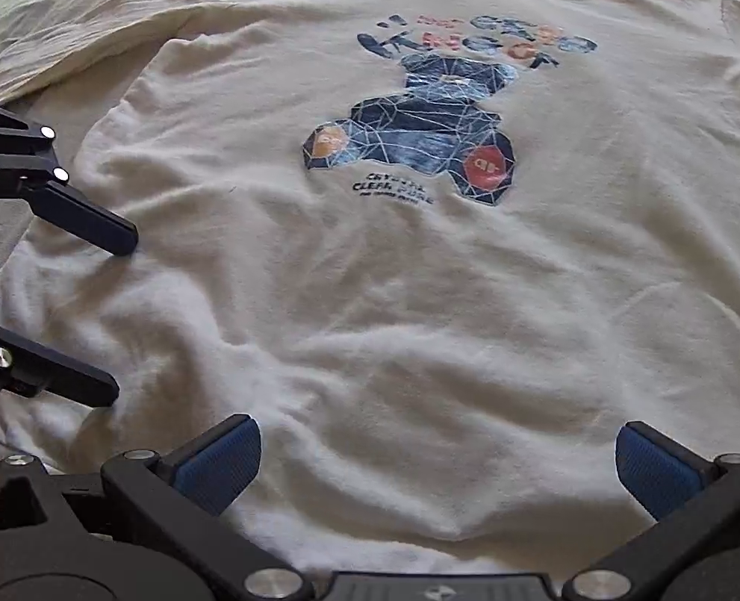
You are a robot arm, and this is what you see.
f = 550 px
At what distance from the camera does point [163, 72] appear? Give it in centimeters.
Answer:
33.0
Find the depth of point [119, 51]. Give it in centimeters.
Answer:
35.7
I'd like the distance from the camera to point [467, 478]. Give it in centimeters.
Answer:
16.7
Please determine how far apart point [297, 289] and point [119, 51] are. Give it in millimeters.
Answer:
281
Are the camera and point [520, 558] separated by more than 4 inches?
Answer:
Yes
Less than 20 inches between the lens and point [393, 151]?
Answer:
Yes
